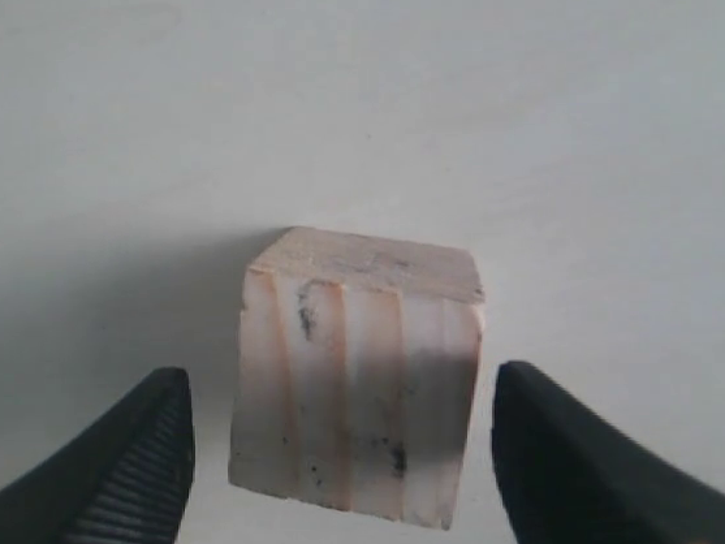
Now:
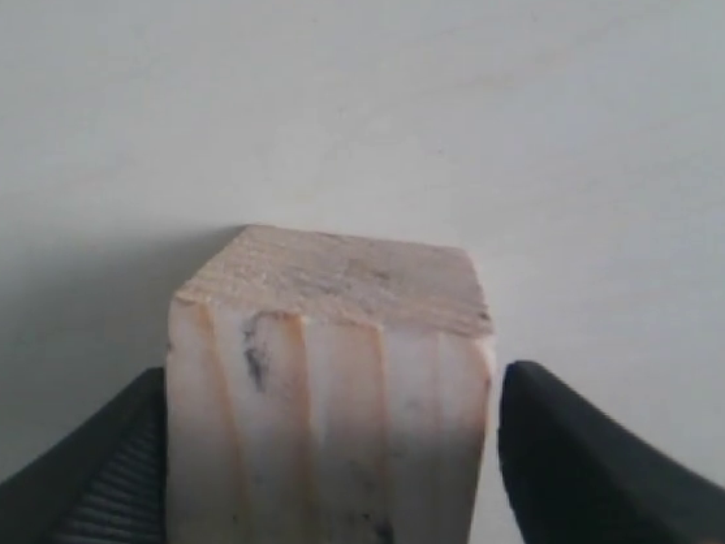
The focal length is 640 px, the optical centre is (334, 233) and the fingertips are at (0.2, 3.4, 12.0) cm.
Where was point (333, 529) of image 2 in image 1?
[360, 449]
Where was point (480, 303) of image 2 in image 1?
[477, 284]
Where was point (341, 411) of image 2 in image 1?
[368, 357]
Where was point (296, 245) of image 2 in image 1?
[333, 241]
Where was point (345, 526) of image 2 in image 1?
[369, 448]
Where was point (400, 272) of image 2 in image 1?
[416, 262]
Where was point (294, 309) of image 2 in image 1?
[336, 279]
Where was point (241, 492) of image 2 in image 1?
[290, 418]
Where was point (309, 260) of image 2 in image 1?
[344, 251]
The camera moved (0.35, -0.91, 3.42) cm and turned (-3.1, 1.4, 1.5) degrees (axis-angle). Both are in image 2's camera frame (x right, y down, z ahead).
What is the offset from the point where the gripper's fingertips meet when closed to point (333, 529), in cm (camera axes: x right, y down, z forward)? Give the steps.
In image 1: (360, 449)
Lens distortion: small
With the camera's turn undone = (360, 449) rotated by (3.1, -1.4, -1.5) degrees = (349, 410)
Disparity in y = 410 - 529 = -119 px
Pixels from centre = 410 - 233 = 177 px
Depth = (focal length * move down - pixels from centre * move ahead) / disparity = (640 * (-0.91) - 177 * 3.42) / (-119) = (-582.4 - 605.34) / (-119) = -1187.74 / (-119) = 10.0 cm
Right of the camera = (x - centre x) * depth / focal length = (333 - 334) * 10.0 / 640 = 0.0 cm
Down from the camera = (y - centre y) * depth / focal length = (529 - 233) * 10.0 / 640 = 4.6 cm
From the fingertips = (right, down, depth) - fingertips = (0.0, 4.6, 10.0) - (0.2, 3.4, 12.0) = (-0.2, 1.2, -2.0) cm
If I closed now, would that point be between the fingertips? yes
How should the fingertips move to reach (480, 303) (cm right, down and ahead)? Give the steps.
In image 1: (477, 284)
Lens distortion: small
With the camera's turn undone = (477, 284) rotated by (3.1, -1.4, -1.5) degrees = (461, 246)
Disparity in y = 246 - 303 = -57 px
Pixels from centre = 246 - 233 = 13 px
Depth = (focal length * move down - pixels from centre * move ahead) / disparity = (640 * (-0.91) - 13 * 3.42) / (-57) = (-582.4 - 44.46) / (-57) = -626.86 / (-57) = 11.0 cm
Right of the camera = (x - centre x) * depth / focal length = (480 - 334) * 11.0 / 640 = 2.5 cm
Down from the camera = (y - centre y) * depth / focal length = (303 - 233) * 11.0 / 640 = 1.2 cm
From the fingertips = (right, down, depth) - fingertips = (2.5, 1.2, 11.0) - (0.2, 3.4, 12.0) = (2.3, -2.2, -1.0) cm
If I closed now, would that point be between the fingertips? no
